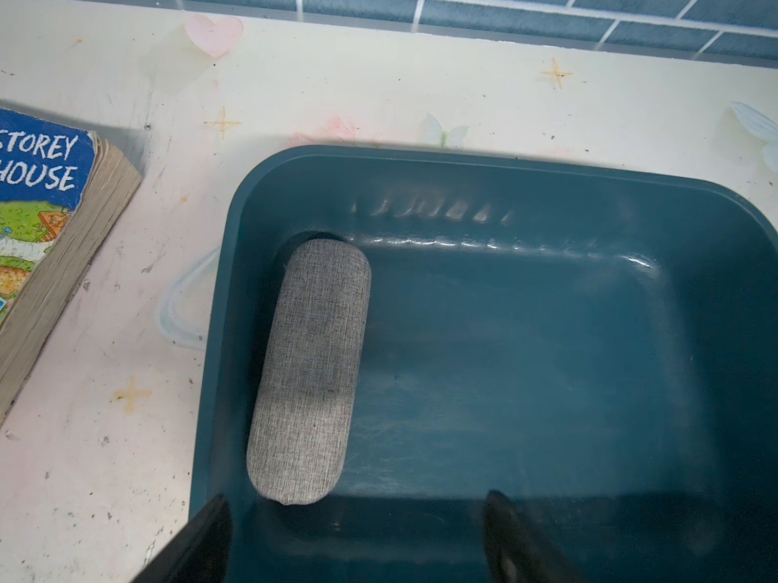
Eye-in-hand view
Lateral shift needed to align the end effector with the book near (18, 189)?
The lateral offset of the book from the gripper fingertips is 22.7 centimetres left.
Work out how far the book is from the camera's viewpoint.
From where the picture was taken, the book is about 21.9 centimetres away.
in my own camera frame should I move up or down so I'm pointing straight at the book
Per the wrist feed, pointing the jaws at the book needs a move up.
